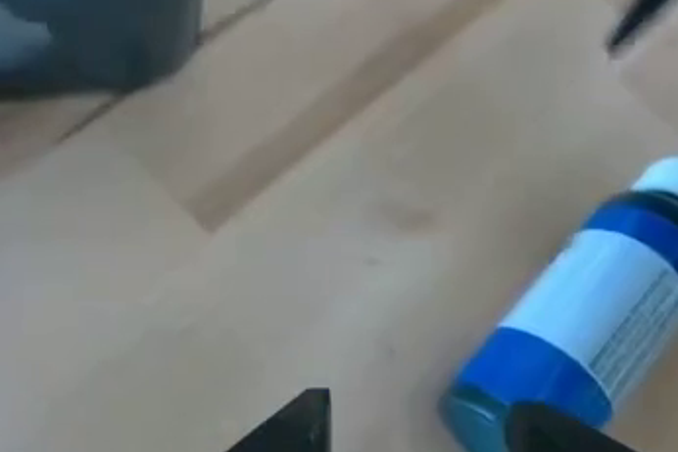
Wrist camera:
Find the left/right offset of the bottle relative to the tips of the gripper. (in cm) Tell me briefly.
3.7 centimetres to the right.

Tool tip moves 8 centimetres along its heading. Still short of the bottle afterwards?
Nope

